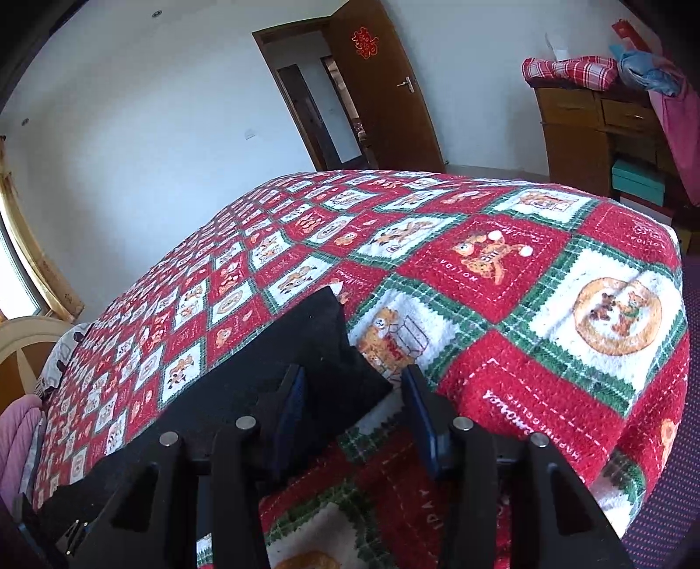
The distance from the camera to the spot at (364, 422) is 4.7 in.
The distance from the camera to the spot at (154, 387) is 11.3 in.
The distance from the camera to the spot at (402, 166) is 102.4 in.
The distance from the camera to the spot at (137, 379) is 13.4 in.
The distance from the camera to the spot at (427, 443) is 2.8 in.
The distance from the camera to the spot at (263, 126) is 76.9 in.
